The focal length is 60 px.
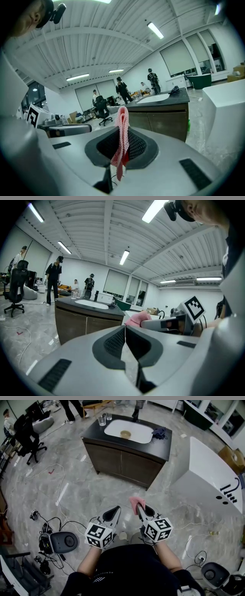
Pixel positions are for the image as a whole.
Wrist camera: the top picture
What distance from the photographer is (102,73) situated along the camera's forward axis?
13.440ft

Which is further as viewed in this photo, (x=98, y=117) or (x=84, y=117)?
(x=84, y=117)

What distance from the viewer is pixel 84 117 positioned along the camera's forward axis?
3493mm

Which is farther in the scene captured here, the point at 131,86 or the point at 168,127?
the point at 131,86

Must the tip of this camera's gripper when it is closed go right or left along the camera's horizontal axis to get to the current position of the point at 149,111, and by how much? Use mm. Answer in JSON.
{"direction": "right", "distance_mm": 282}

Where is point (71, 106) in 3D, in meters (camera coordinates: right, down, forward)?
(-3.719, 0.650, 3.377)

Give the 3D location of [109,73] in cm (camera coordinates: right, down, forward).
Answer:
(-116.0, -201.9, 451.0)

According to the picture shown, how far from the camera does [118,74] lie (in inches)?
215.72

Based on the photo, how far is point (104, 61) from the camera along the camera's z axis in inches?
107.53

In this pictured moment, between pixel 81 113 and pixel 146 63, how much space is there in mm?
5965

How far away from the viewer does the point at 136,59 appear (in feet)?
11.945

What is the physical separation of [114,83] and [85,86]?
2533mm

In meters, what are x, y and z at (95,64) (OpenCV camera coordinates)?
(-1.449, -1.733, 2.608)

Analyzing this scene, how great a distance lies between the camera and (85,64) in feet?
7.256

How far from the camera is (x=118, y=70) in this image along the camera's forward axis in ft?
12.248

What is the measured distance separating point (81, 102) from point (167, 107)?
194.15 inches

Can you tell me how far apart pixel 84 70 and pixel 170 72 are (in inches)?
186.84

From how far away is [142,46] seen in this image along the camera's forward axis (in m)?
2.377

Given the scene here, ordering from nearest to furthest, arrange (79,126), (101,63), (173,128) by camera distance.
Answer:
(79,126) < (173,128) < (101,63)

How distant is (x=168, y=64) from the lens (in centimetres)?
262.2

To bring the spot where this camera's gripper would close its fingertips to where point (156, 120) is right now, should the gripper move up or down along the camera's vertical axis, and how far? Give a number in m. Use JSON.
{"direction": "down", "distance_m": 0.182}

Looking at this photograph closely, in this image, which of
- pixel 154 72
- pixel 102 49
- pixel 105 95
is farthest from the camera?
pixel 105 95

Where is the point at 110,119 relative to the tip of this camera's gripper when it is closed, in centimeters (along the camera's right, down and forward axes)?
(-51.9, 87.2, 221.5)

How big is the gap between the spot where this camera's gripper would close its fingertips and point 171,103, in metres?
0.460

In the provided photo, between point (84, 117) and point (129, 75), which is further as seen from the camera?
point (129, 75)

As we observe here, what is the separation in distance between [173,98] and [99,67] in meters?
3.386

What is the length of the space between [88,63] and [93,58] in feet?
1.134
